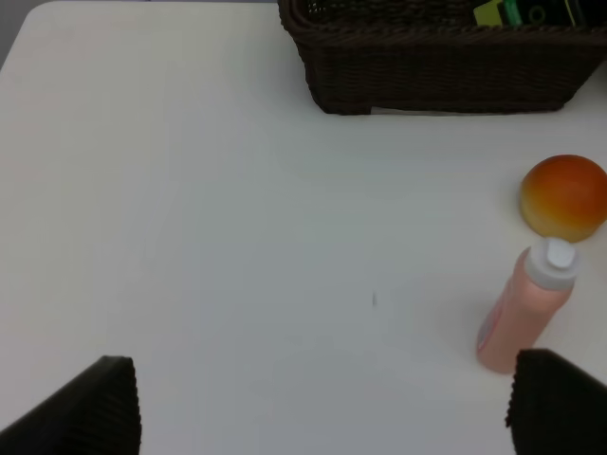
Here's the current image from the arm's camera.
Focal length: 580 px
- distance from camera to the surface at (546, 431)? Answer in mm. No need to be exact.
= 104
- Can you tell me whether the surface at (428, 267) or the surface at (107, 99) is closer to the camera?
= surface at (428, 267)
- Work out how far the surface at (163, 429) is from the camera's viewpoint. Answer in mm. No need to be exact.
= 361
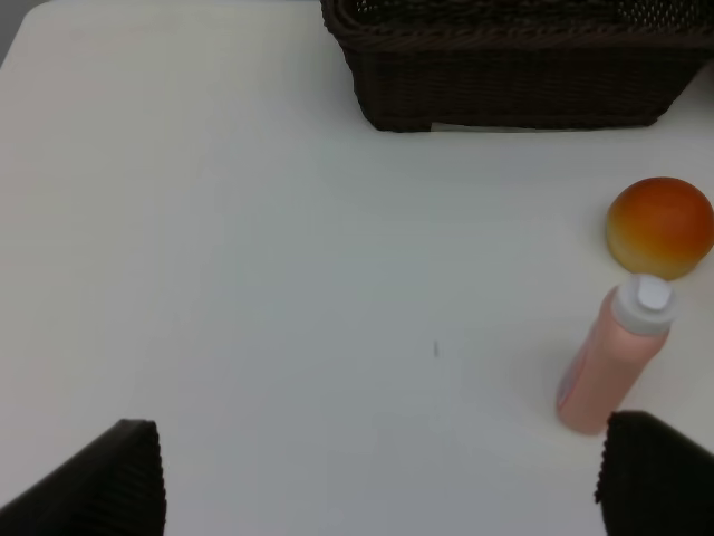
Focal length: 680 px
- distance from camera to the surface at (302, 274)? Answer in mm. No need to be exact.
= 458
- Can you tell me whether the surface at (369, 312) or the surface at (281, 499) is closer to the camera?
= surface at (281, 499)
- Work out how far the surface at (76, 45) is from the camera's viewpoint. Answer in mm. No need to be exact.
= 616
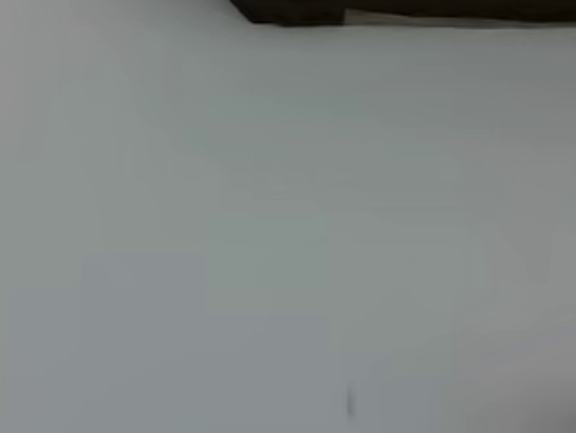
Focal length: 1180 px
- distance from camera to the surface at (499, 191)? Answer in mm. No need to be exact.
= 496
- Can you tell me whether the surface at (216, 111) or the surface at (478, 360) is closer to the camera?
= surface at (478, 360)
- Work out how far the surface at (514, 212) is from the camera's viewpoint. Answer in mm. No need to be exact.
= 489
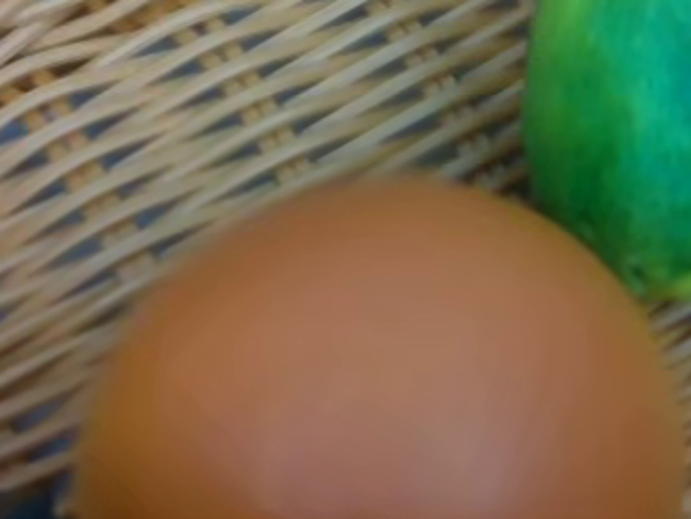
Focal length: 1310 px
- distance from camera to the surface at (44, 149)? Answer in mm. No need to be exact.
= 212
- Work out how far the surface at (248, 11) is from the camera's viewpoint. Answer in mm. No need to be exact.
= 220
